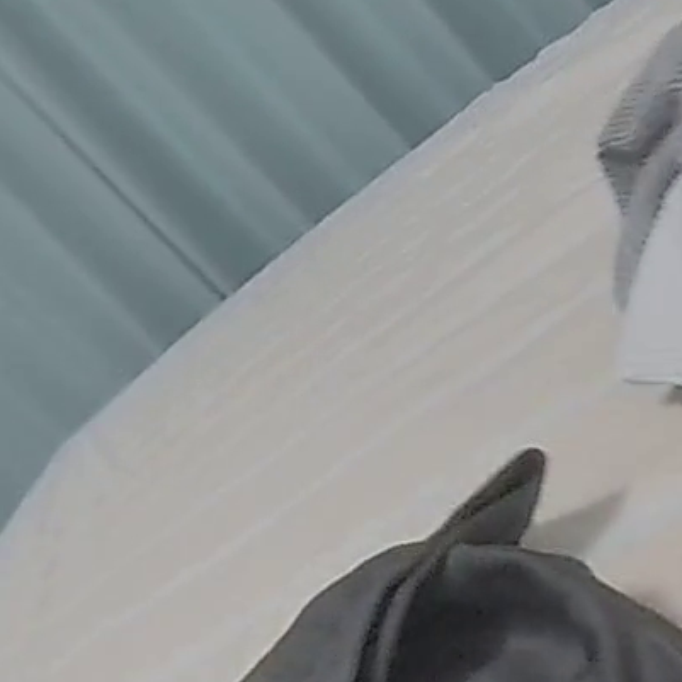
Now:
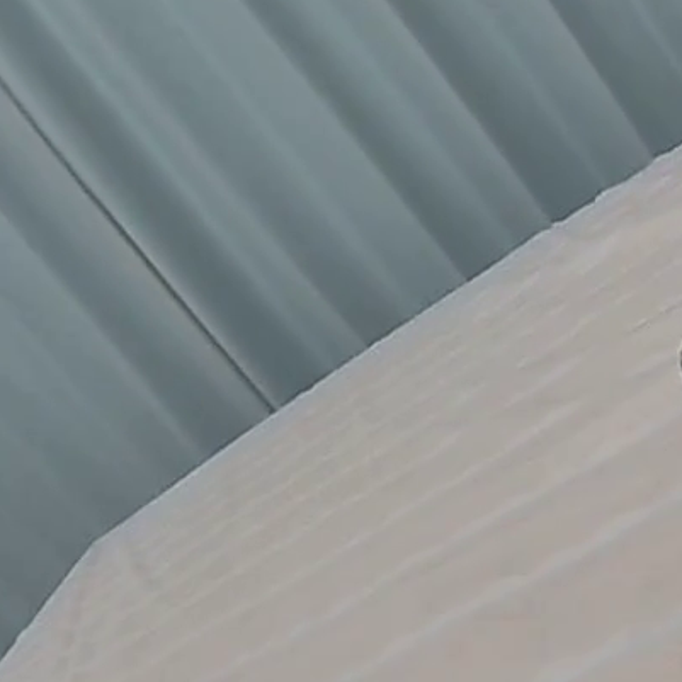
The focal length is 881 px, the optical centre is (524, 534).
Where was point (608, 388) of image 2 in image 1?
[541, 210]
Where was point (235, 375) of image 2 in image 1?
[189, 269]
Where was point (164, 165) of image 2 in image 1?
[103, 63]
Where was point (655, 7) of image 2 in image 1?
out of view
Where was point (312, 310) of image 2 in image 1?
[261, 198]
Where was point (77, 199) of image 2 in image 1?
[19, 106]
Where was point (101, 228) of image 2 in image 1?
[45, 133]
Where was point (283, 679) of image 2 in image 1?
[238, 516]
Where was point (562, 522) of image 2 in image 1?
[496, 333]
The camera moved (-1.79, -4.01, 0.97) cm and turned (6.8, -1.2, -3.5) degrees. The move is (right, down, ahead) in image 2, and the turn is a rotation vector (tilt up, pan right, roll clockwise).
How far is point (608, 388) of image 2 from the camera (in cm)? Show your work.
Match in image 1: (541, 210)
Lens distortion: too large to triangulate
Depth ≈ 50.9 cm
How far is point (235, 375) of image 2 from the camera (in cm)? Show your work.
Match in image 1: (189, 269)
Lens distortion: too large to triangulate
Depth ≈ 154.0 cm
